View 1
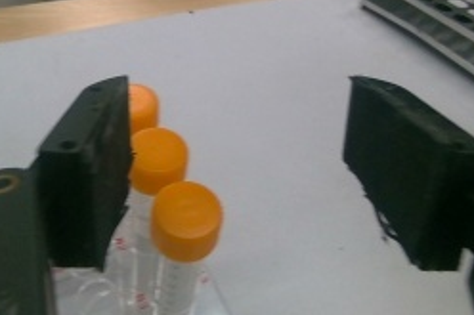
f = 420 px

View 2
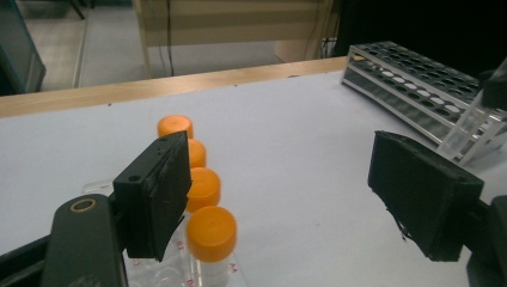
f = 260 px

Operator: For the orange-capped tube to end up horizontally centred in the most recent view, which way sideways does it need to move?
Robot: Right
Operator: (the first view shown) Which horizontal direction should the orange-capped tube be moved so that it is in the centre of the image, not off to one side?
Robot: Right
